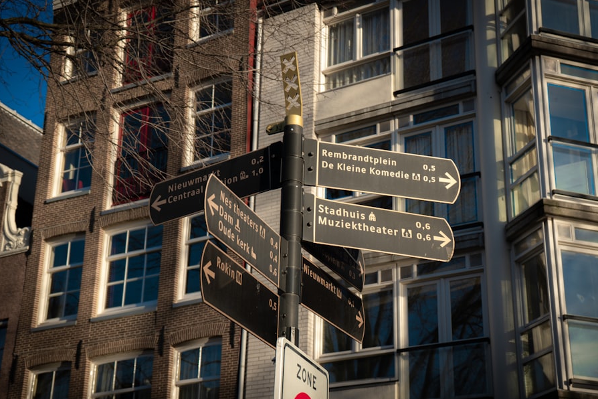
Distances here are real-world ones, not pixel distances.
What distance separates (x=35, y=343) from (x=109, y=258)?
2.61 m

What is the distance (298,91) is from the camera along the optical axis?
6682mm

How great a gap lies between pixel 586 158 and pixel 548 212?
1.54m

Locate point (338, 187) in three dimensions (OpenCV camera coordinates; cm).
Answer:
(32, -10, 668)

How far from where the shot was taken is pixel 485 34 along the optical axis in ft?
53.2

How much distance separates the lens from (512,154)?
15.0 metres

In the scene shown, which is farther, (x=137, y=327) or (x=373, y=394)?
(x=137, y=327)

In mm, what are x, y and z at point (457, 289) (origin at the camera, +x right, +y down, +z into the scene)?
(2823, 1599, 14808)

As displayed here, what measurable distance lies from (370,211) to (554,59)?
9389 millimetres

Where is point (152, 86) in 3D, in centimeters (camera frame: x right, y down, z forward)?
(-184, -143, 1052)

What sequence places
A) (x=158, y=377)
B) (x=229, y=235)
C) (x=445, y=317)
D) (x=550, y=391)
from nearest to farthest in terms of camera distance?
(x=229, y=235)
(x=550, y=391)
(x=445, y=317)
(x=158, y=377)

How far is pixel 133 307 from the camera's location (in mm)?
18792

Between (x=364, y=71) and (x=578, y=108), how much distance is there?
16.2 ft

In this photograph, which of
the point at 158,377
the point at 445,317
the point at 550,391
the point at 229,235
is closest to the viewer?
the point at 229,235

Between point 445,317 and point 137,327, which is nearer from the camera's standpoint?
point 445,317

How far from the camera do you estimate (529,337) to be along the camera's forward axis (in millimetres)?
13421

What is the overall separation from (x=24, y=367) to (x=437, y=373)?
10178mm

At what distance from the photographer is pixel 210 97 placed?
64.6ft

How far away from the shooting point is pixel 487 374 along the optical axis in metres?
13.7

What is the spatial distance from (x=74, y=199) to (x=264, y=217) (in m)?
5.81

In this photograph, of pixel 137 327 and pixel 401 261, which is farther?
pixel 137 327

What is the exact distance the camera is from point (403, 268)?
610 inches

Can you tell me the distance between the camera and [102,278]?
1953 cm
